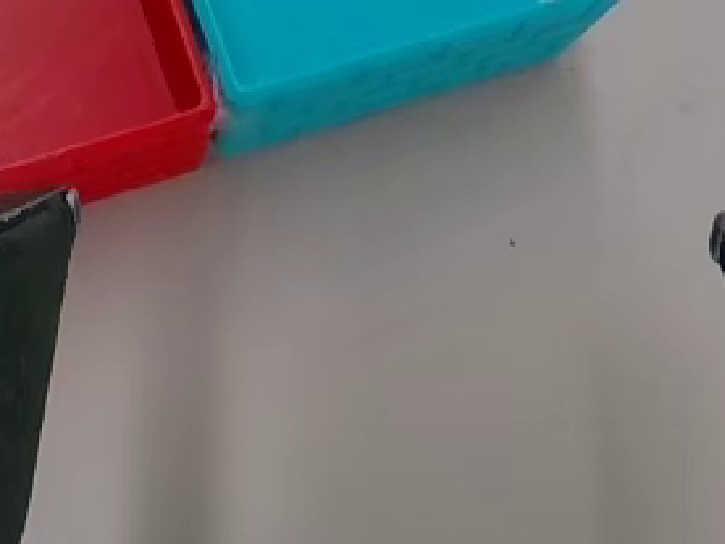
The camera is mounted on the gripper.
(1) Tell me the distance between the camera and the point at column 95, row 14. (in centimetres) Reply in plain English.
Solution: I'd estimate 18.6 cm.
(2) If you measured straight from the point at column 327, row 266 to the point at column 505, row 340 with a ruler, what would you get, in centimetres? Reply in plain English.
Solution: About 3.5 cm apart.
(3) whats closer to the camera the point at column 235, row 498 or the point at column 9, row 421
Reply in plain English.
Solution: Pretty sure it's the point at column 9, row 421.
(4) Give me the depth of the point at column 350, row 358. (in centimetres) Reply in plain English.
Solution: 18.6 cm.
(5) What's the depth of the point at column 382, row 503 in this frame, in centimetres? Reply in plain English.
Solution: Its depth is about 18.4 cm.
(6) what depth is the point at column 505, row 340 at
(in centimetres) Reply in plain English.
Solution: 19.2 cm from the camera.
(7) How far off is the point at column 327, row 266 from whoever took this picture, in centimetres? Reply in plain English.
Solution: About 18.8 cm.
